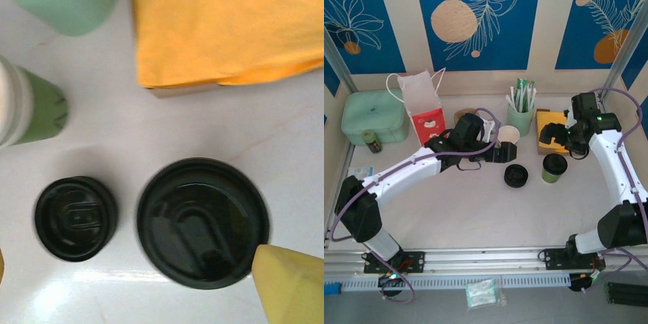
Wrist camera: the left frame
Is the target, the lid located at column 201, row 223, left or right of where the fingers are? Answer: right
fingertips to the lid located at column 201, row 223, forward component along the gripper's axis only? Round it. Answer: 6 cm
